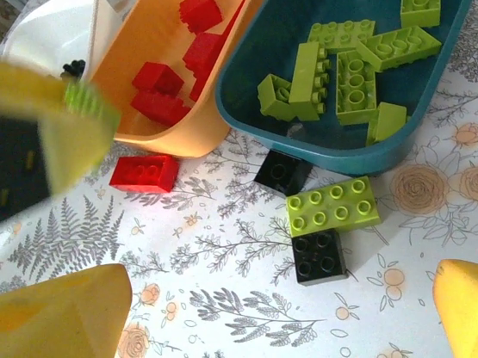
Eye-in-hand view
Determine whether the lime brick at (x=332, y=203) is wider than 0.6 inches.
Yes
In the real world, how long is the lime brick at (x=332, y=203)? Tell me briefly.
Roughly 2.5 inches.
Which lies at a shorter distance from the camera: the lime brick at (x=332, y=203) or the orange tub at (x=160, y=48)? Tell me briefly.
The lime brick is nearer the lens.
the red brick at (x=145, y=172), width
Tell me briefly.
roughly 1.4 inches
How far does the teal tub at (x=284, y=22) lie from the point of view of this shot? Tell me briefly.
Roughly 12.5 inches from the viewpoint.
